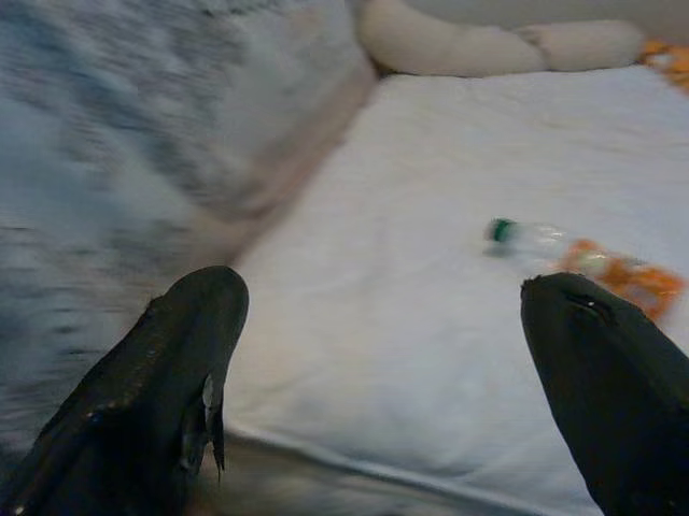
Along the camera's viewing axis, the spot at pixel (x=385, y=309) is 44.5 cm out.
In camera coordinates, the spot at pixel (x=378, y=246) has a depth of 53.2 cm.
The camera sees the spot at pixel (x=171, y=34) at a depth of 45.7 cm.
